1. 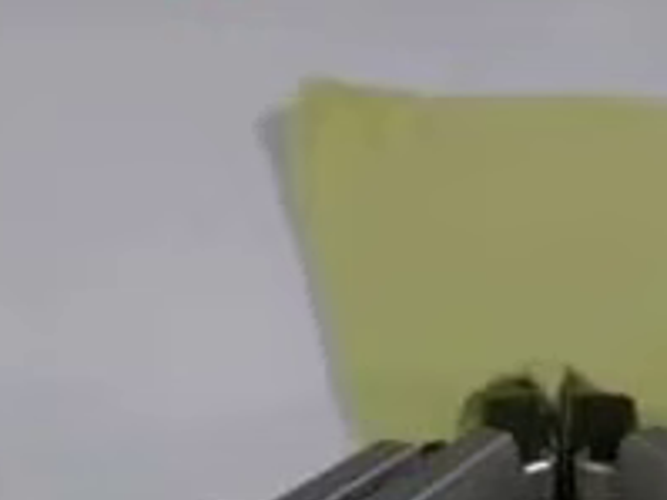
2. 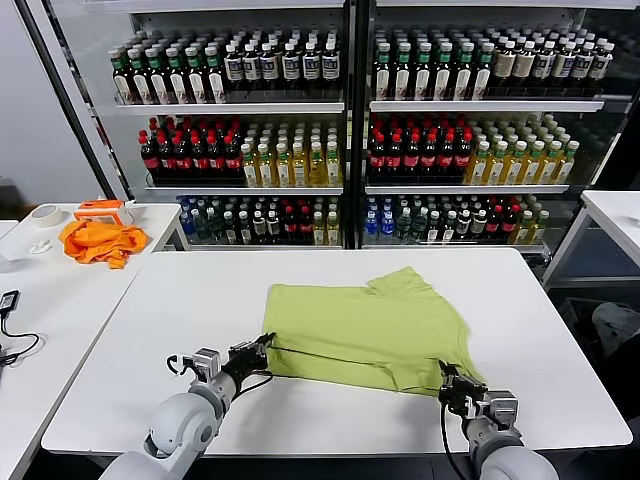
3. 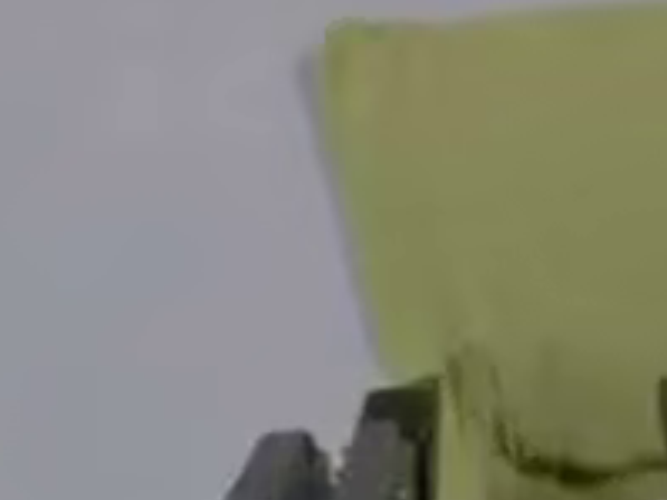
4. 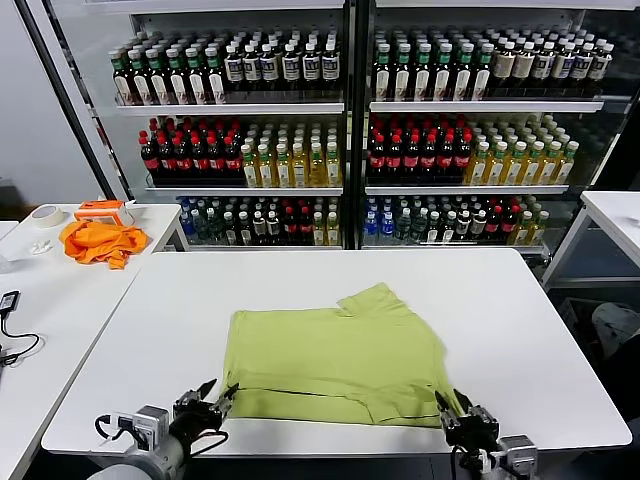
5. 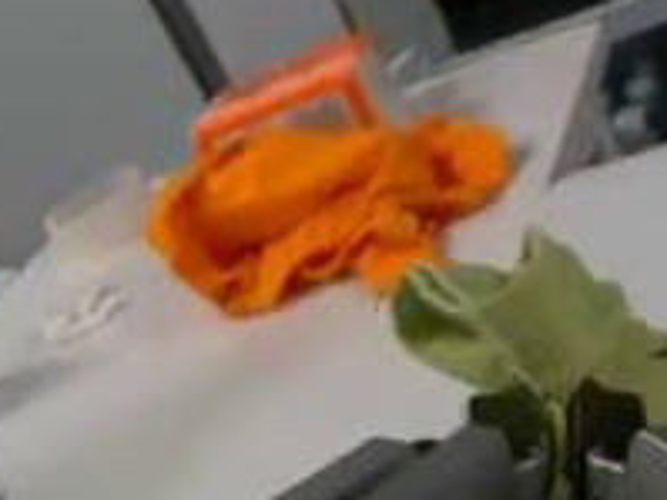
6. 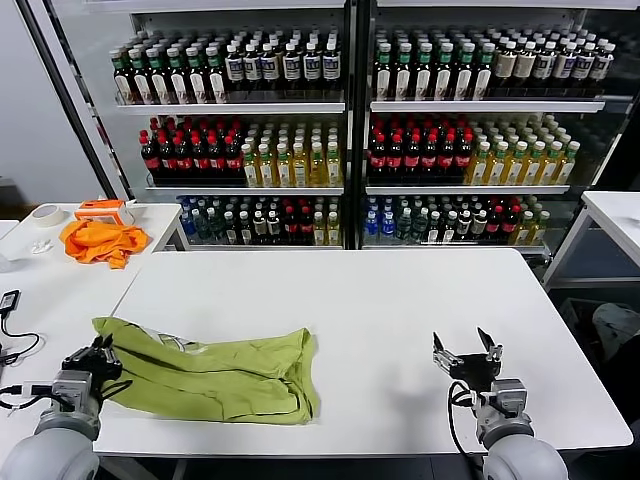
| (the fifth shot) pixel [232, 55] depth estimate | 2.025 m |
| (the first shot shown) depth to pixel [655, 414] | 0.274 m |
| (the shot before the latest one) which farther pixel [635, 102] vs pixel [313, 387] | pixel [635, 102] |
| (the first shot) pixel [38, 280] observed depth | 0.304 m |
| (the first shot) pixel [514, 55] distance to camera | 0.439 m |
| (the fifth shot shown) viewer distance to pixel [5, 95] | 2.170 m |
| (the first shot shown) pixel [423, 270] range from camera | 0.315 m |
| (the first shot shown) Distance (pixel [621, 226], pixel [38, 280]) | 0.172 m |
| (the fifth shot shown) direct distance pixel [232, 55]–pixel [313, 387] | 1.479 m |
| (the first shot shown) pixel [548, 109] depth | 0.400 m |
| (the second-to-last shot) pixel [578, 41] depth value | 0.874 m |
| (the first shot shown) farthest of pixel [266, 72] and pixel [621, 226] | pixel [266, 72] |
